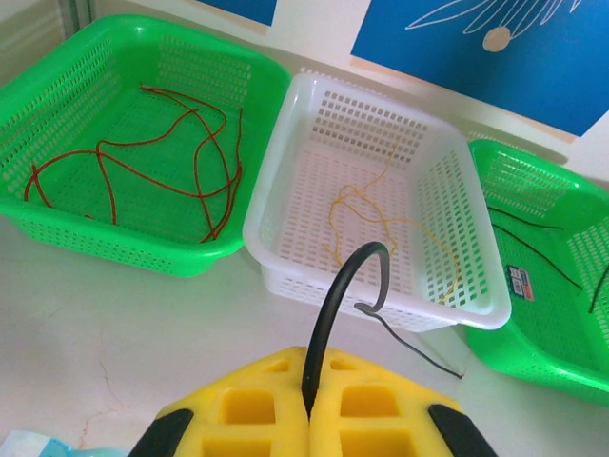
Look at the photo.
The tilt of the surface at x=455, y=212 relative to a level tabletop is 76 degrees.
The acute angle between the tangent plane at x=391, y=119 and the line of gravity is 13 degrees.
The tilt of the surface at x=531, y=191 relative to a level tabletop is 79 degrees.
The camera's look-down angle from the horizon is 48 degrees.
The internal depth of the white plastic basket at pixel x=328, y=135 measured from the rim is 0.100 metres.
